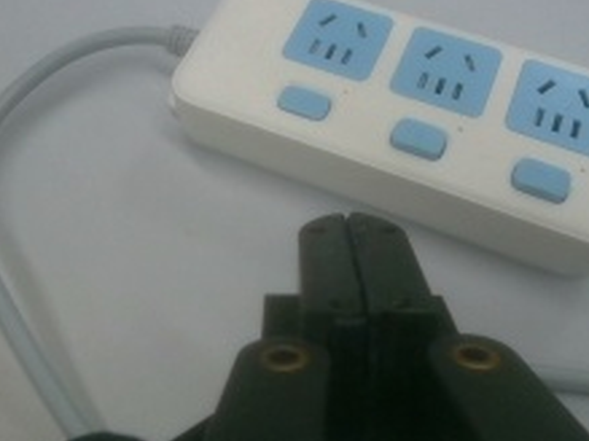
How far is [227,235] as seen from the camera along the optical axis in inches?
8.55

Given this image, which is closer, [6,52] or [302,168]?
[302,168]

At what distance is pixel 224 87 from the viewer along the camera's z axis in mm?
212

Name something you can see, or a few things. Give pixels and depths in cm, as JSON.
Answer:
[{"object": "white power strip", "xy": [412, 125], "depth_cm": 20.0}]

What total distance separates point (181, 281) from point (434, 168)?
3.80 inches

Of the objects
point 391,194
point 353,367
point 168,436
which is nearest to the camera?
point 353,367

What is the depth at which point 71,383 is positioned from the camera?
193 mm

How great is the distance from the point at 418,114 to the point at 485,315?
2.92 inches

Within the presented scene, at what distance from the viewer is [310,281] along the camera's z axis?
0.092m

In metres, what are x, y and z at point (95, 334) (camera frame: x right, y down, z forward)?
(-0.069, 0.039, 0.201)

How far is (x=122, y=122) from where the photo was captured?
240 mm

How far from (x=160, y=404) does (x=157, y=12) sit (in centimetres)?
17.6

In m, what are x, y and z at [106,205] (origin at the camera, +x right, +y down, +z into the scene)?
(-0.072, -0.006, 0.223)

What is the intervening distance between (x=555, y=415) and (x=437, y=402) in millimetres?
13

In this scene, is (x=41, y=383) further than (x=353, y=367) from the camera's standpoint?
Yes

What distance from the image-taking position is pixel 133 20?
26.6cm

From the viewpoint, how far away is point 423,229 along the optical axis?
0.218m

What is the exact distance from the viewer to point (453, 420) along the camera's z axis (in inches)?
2.56
